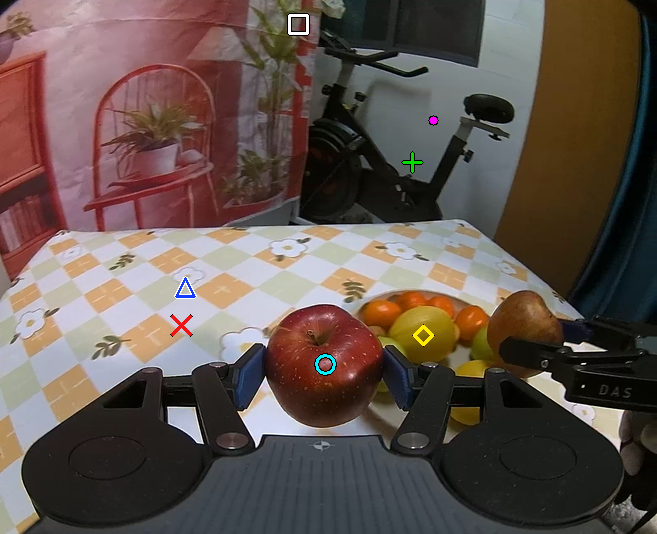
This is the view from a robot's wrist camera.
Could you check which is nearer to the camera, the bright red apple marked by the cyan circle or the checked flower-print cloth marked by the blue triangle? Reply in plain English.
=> Closer: the bright red apple
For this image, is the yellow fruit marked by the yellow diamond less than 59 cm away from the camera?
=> yep
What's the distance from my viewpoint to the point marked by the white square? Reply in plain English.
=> 89 cm, roughly.
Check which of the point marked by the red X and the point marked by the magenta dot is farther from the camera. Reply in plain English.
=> The point marked by the magenta dot is farther.
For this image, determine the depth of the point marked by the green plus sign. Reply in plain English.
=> Estimated at 140 cm.
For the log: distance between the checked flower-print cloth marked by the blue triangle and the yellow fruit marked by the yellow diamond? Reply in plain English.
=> Straight line: 28 cm.
